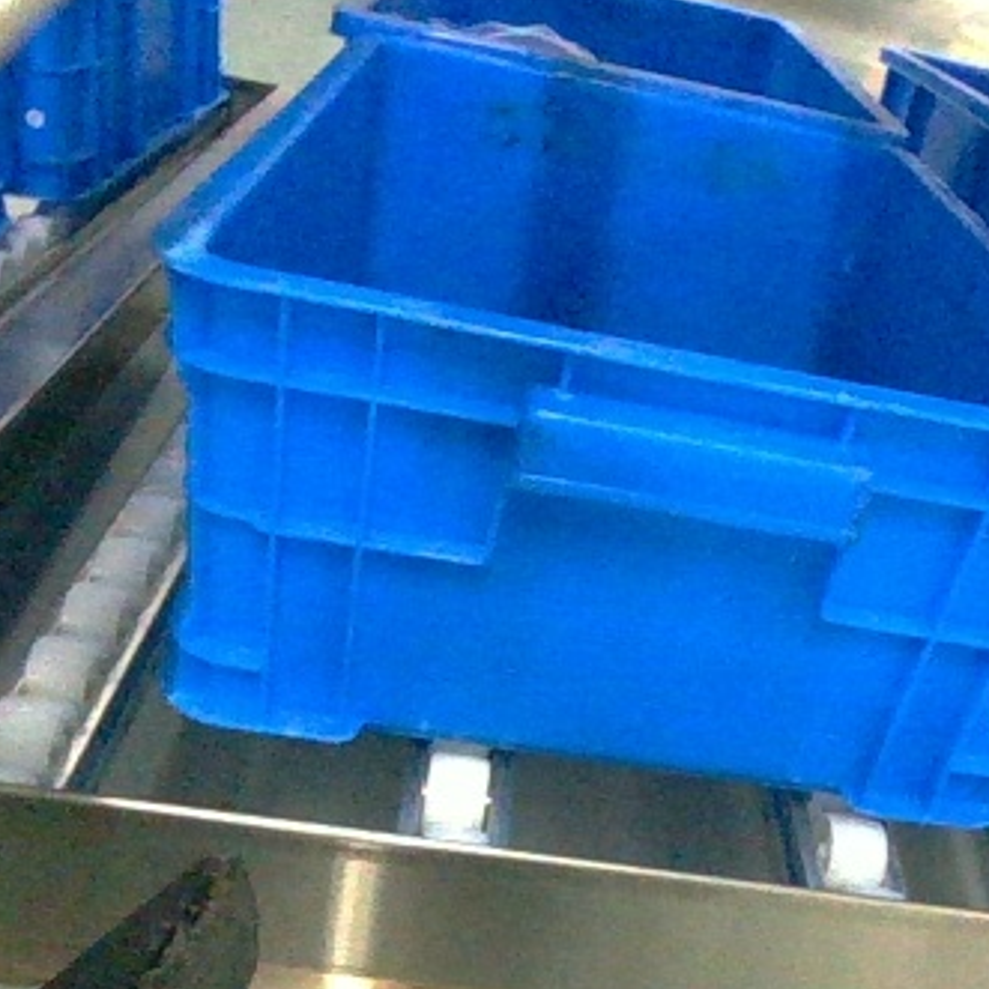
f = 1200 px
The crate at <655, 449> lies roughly 24.2 cm from the fingertips.
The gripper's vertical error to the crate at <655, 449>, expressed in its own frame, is 5.6 cm down.
